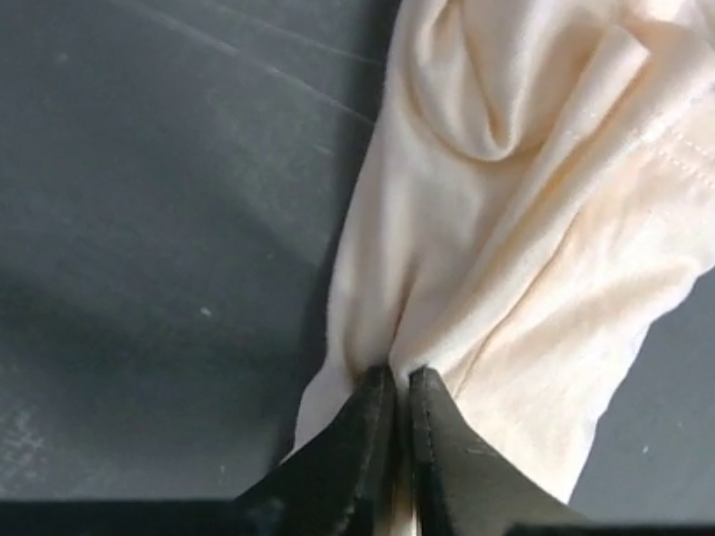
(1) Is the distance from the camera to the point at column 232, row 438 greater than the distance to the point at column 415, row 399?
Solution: yes
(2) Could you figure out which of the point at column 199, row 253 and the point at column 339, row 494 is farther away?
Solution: Of the pair the point at column 199, row 253 and the point at column 339, row 494, the one farther out is the point at column 199, row 253.
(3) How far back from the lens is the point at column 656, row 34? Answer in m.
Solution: The distance between the lens and the point at column 656, row 34 is 0.120 m.
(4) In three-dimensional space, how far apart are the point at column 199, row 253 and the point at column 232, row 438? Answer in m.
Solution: The segment joining the point at column 199, row 253 and the point at column 232, row 438 has a length of 0.042 m.
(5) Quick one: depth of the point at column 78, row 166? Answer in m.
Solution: The distance between the lens and the point at column 78, row 166 is 0.110 m.
